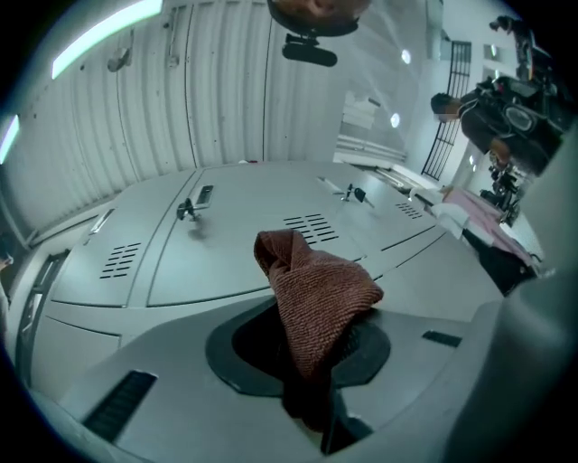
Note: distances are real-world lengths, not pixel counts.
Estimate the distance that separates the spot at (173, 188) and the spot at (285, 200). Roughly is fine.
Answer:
11 inches
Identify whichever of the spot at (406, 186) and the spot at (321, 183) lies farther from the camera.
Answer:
The spot at (406, 186)
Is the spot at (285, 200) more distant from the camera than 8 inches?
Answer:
Yes
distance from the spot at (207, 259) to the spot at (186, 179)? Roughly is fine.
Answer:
12 inches
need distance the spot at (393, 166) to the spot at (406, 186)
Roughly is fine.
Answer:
79 inches
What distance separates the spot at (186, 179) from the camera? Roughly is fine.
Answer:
12 inches
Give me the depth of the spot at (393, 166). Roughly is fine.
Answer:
177 inches
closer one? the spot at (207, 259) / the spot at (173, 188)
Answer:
The spot at (207, 259)
